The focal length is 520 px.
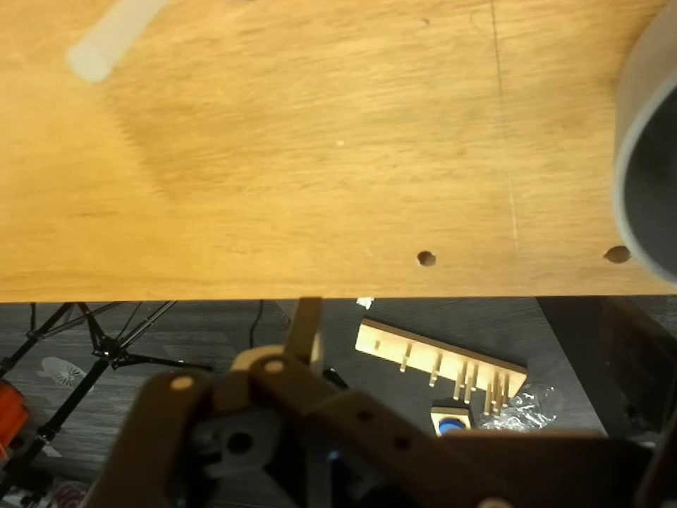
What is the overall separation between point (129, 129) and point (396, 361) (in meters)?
0.498

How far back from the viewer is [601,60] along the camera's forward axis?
16.2 centimetres

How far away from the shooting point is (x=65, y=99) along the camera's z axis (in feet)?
0.779

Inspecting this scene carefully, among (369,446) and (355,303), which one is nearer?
(369,446)

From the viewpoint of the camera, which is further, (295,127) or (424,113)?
(295,127)

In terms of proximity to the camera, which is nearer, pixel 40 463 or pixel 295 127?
pixel 295 127

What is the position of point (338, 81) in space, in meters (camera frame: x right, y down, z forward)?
(0.000, -0.064, 0.194)

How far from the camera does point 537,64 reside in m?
0.169

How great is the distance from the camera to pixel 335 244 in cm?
24.8

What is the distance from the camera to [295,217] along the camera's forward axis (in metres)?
0.244

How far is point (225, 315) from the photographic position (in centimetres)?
152.7

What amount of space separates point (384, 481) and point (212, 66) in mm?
176

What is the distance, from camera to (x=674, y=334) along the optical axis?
1.105 metres

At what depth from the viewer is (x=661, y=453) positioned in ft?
0.253

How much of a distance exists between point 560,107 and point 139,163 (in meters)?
0.187

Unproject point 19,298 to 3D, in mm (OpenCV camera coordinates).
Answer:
(-217, 31, 364)

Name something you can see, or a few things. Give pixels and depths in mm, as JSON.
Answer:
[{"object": "gray measuring cup", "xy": [639, 106], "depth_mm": 117}]

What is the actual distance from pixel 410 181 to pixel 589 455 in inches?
5.55
